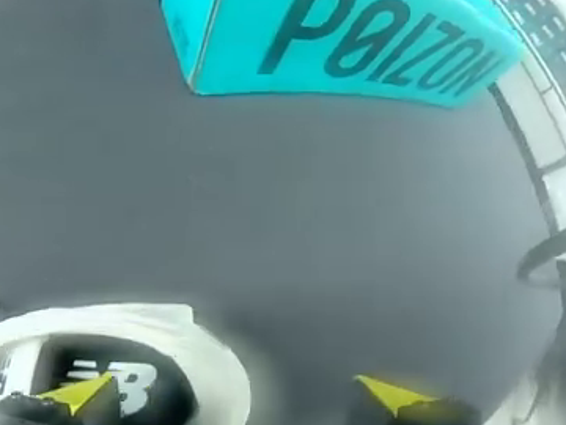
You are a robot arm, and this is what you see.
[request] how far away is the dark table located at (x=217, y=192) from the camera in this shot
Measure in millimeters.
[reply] 236 mm
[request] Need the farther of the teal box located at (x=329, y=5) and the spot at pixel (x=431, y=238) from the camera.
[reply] the spot at pixel (x=431, y=238)
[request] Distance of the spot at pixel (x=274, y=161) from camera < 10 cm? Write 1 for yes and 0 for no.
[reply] 0
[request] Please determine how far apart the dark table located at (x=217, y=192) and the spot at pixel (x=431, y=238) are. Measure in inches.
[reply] 8.5 in
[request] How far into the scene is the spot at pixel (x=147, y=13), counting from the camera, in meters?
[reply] 0.272 m
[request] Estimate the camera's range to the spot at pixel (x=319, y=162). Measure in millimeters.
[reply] 283 mm
